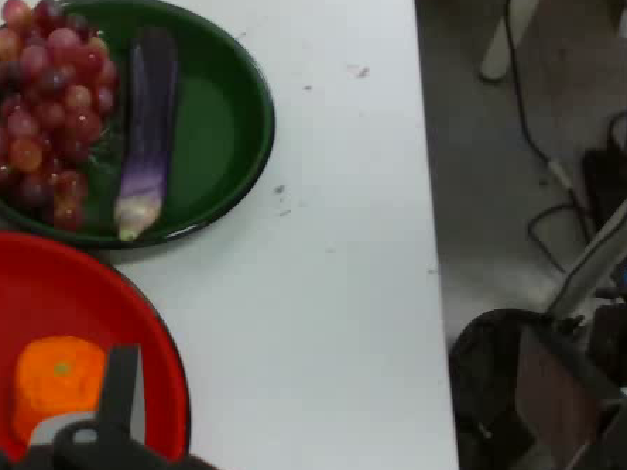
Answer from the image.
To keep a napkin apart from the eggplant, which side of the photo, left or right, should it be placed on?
right
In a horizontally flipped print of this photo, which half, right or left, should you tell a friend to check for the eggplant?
right
